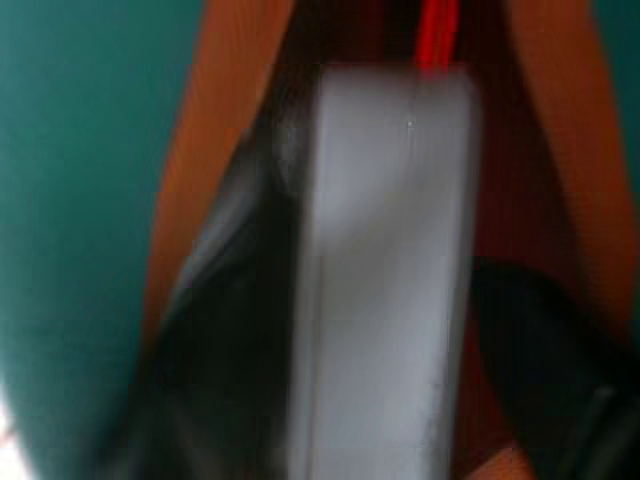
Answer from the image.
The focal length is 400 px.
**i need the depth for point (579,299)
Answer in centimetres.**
About 7.1 centimetres.

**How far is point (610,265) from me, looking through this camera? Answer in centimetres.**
About 6.8 centimetres.

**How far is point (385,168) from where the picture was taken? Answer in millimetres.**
About 71 millimetres.

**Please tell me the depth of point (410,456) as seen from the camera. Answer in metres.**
About 0.073 metres.

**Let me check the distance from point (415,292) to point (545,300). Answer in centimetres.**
About 2.3 centimetres.

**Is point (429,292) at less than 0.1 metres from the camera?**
Yes.

